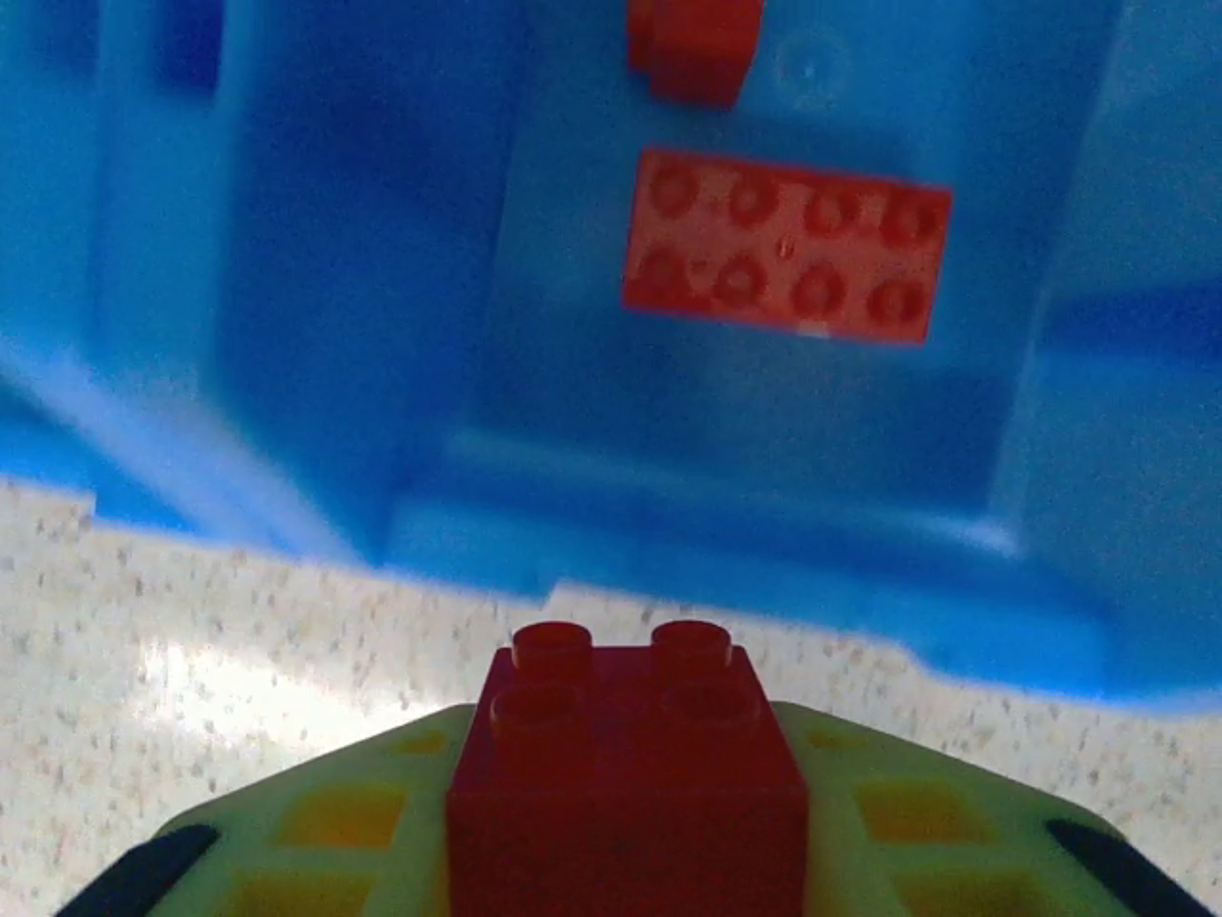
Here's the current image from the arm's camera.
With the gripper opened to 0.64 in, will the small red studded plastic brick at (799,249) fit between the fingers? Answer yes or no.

No

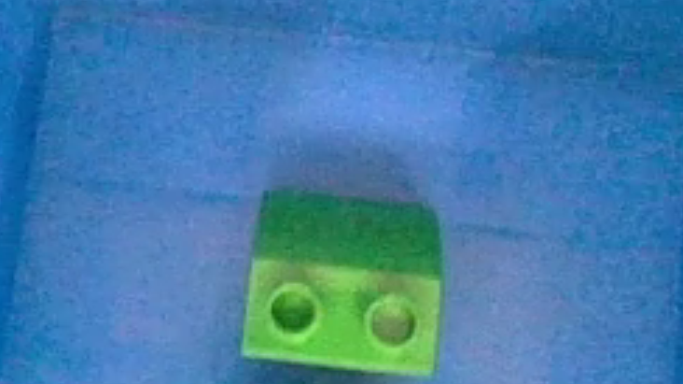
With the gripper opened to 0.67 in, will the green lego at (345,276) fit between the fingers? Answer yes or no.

No

